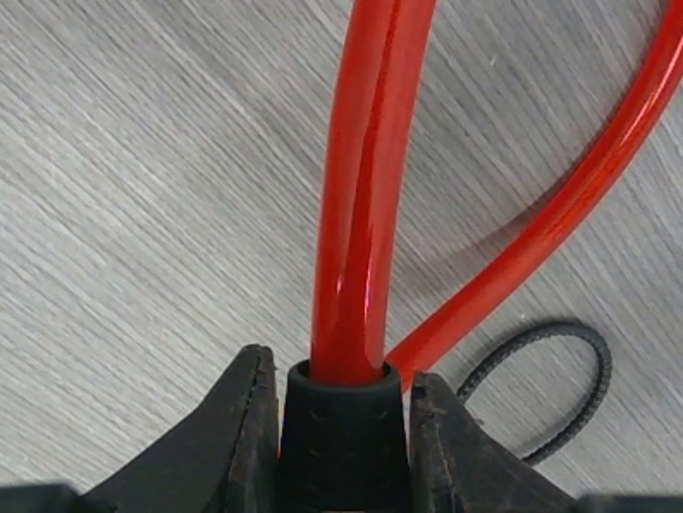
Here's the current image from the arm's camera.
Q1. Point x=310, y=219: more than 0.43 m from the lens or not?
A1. No.

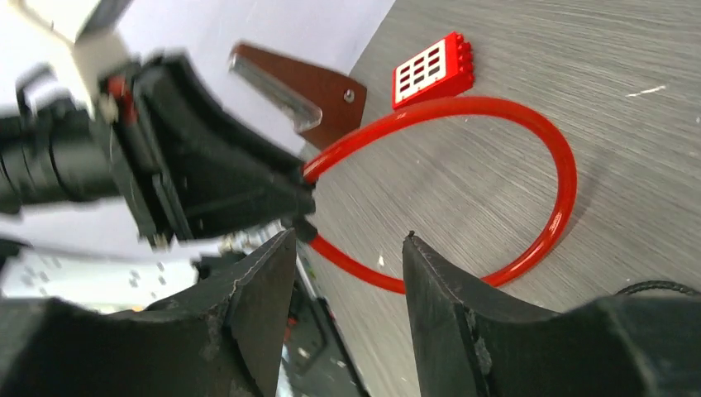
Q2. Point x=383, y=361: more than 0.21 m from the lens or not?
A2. Yes.

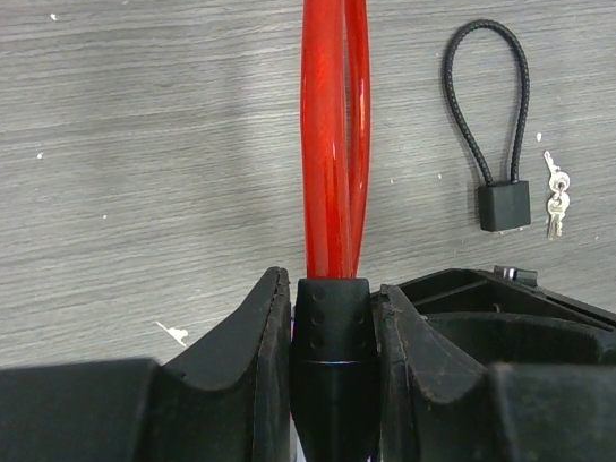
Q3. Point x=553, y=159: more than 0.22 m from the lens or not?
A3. Yes.

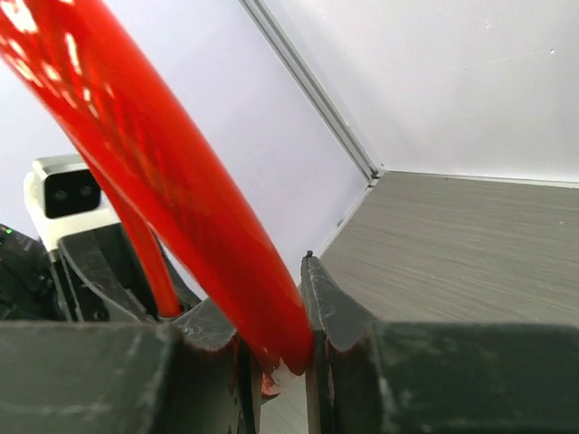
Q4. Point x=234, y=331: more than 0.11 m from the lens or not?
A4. No.

